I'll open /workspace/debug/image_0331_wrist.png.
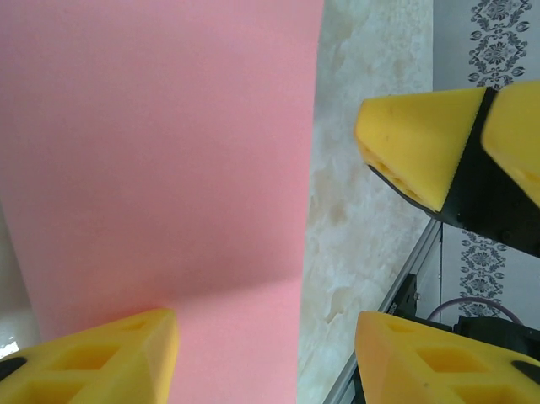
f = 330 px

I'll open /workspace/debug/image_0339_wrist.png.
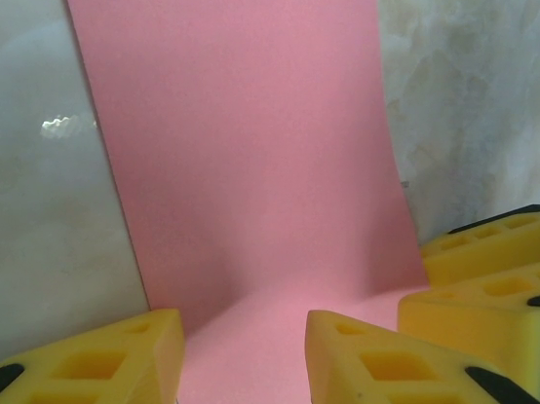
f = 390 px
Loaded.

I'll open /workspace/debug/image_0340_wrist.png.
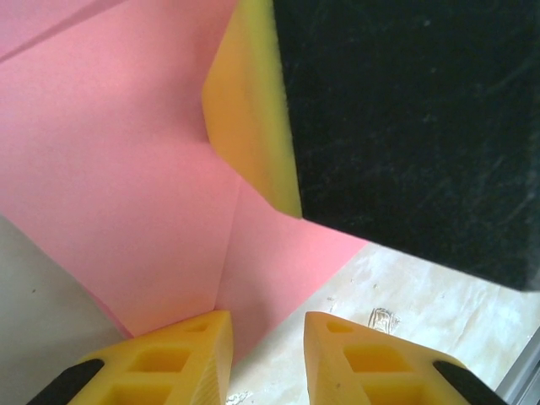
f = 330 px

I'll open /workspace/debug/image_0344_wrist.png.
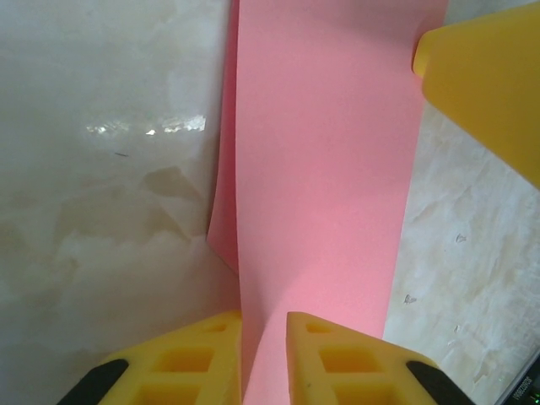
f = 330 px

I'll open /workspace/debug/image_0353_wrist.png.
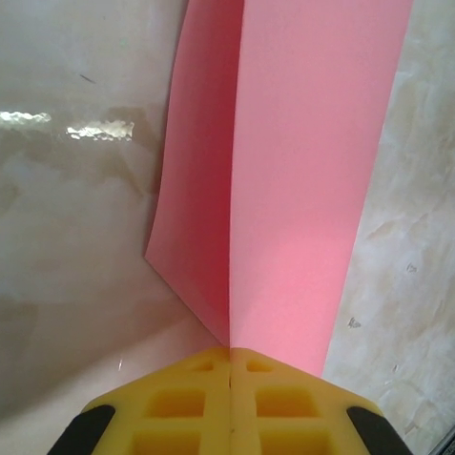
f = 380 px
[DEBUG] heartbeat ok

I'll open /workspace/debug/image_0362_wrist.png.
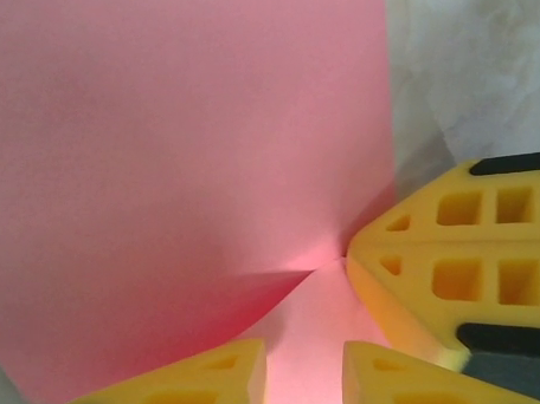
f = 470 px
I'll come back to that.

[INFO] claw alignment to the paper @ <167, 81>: 2.4 centimetres to the left, 5.4 centimetres up
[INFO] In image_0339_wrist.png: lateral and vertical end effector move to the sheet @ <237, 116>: 0.2 centimetres to the left, 4.6 centimetres up
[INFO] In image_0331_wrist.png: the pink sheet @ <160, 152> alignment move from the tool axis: 3.5 centimetres to the left, 4.0 centimetres up
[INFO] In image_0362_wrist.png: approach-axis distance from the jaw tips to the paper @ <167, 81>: 1.2 centimetres
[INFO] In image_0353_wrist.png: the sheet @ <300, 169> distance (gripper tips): 6.6 centimetres
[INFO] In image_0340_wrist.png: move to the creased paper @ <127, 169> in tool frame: 3.3 centimetres to the left, 4.6 centimetres up, 0.4 centimetres forward
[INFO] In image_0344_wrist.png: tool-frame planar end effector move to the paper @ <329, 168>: 2.1 centimetres to the right, 3.3 centimetres up
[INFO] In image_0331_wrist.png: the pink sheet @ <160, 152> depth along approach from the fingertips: 3.6 centimetres
